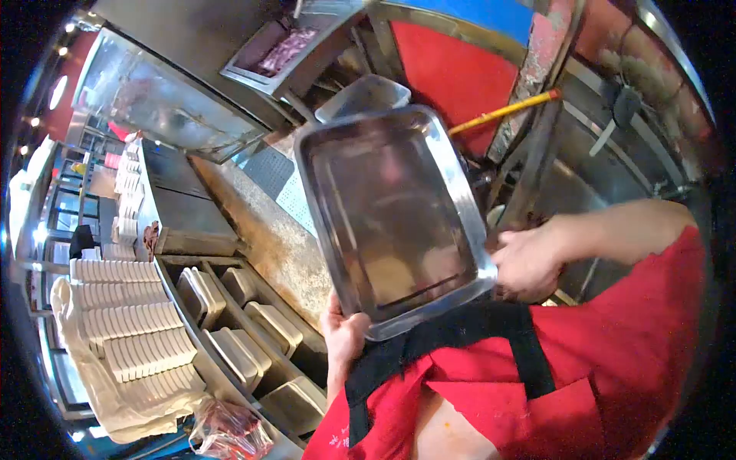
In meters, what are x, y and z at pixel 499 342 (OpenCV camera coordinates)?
(0.118, 0.104, 0.171)

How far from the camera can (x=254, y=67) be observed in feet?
3.044

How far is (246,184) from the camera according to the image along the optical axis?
66.17 inches

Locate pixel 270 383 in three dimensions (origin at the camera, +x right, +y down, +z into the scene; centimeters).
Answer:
(-43.2, 68.6, 80.4)

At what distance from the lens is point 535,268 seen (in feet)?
0.670

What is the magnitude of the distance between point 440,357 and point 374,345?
12.2cm

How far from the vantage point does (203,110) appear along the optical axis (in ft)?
3.340

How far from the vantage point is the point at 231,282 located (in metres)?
1.262

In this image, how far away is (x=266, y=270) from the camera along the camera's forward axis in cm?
150.0

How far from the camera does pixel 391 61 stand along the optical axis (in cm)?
84.7

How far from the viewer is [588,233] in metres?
0.187

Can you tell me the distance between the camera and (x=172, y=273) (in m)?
0.855

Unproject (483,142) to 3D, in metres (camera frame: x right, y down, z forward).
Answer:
(0.541, -0.398, 0.971)

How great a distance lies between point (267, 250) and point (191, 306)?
739mm
